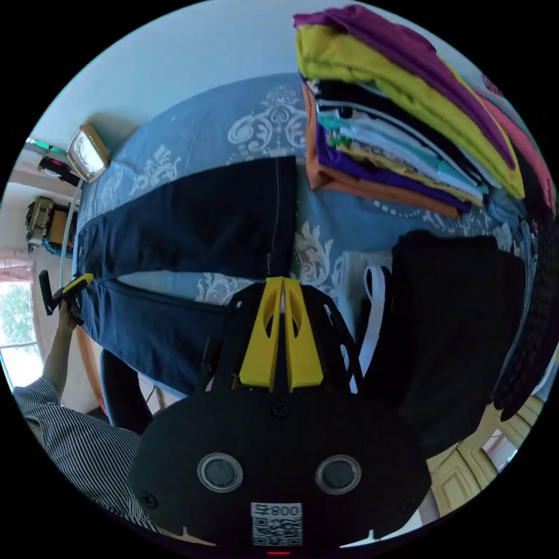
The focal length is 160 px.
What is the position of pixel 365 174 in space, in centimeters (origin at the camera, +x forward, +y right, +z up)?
(20.0, 12.9, 17.1)

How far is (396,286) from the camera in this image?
159 mm

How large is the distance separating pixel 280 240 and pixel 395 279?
20.0 cm

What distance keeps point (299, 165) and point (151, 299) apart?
0.493 metres

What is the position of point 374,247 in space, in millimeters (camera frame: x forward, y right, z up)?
(267, 168, 67)

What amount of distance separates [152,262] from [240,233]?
0.898ft

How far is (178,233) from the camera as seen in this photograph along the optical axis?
335 millimetres

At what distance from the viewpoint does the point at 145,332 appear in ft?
1.193

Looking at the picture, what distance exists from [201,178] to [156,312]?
14.36 inches

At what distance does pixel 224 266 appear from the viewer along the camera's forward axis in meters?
0.317

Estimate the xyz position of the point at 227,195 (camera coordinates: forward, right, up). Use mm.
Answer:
(313, -121, 192)

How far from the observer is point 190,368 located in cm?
32.9

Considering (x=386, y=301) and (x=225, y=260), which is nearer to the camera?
(x=386, y=301)

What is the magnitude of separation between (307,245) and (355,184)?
0.142 meters

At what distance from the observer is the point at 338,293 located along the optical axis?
0.281 meters

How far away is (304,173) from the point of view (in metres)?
0.288

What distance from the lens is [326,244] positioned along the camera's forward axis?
28.4cm

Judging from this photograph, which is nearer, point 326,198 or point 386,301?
point 386,301

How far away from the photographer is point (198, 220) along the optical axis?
1.067 ft

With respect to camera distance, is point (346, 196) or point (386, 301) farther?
point (346, 196)

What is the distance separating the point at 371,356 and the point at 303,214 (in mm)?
258
